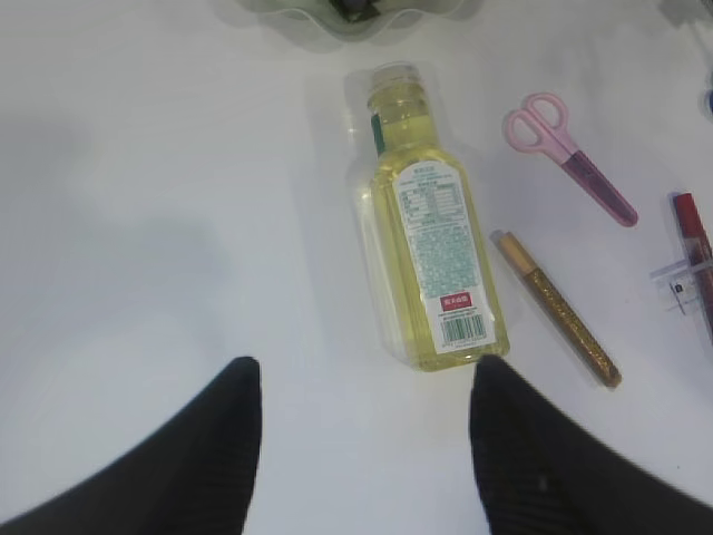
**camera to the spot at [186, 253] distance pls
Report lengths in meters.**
0.382

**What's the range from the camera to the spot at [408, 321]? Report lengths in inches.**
13.5

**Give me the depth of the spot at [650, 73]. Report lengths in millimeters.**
442

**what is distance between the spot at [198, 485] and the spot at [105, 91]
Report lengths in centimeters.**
38.7

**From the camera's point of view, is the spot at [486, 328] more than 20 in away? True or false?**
false

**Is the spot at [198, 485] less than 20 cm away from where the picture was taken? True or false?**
true

